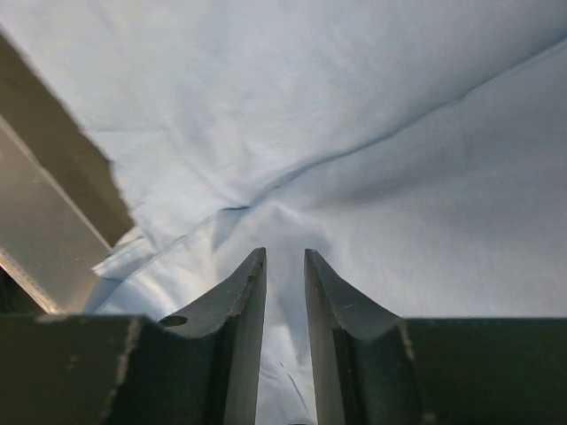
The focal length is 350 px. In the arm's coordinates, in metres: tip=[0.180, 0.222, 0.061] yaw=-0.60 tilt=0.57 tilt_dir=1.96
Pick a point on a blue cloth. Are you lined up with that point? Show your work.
Blue cloth: at (386, 136)
Spot straight below the gripper: (316, 216)
Gap right in the picture ≈ 0.029 m
Gap up in the picture ≈ 0.046 m
Picture right, in the arm's axes = (cos(yaw), sin(yaw)) = (cos(-0.60), sin(-0.60)) = (0.825, -0.565)
Picture up, in the arm's axes = (-sin(yaw), cos(yaw)) = (0.565, 0.825)
Move = gap right × picture right + gap up × picture up = 0.029 × (0.825, -0.565) + 0.046 × (0.565, 0.825) = (0.050, 0.022) m
Goal = tip + move = (0.180, 0.222) + (0.050, 0.022) = (0.230, 0.244) m
Length of the move = √(0.050² + 0.022²) = 0.055 m
Lined up (within 0.02 m)? 0.055 ≥ 0.02, so no
